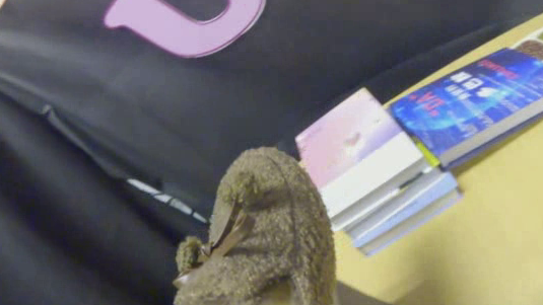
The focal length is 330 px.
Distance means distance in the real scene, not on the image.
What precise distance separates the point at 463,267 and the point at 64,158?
0.890 metres

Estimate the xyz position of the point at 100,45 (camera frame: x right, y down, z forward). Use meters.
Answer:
(-0.422, -0.325, 0.708)

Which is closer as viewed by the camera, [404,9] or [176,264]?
[404,9]

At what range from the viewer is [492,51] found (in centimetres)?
55.3

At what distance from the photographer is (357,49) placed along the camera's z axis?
74.2cm

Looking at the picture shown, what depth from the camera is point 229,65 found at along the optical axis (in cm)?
76.8

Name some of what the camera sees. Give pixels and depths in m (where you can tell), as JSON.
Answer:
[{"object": "blue-covered book", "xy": [481, 100], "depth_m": 0.418}, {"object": "small bow", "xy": [217, 242]}, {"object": "fuzzy grey-brown slipper", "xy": [260, 247]}]

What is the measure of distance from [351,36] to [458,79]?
30.8 cm

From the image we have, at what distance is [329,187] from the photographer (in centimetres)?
45.5

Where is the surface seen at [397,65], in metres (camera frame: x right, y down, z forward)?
(0.296, -0.261, 0.762)

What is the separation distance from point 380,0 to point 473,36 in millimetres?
261

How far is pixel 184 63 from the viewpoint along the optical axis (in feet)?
2.486

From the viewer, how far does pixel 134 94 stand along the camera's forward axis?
78.9 centimetres

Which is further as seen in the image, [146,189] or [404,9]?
[146,189]

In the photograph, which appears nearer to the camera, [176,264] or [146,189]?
[176,264]

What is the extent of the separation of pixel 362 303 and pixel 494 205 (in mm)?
238

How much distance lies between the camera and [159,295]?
0.700 meters

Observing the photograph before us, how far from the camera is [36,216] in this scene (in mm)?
603
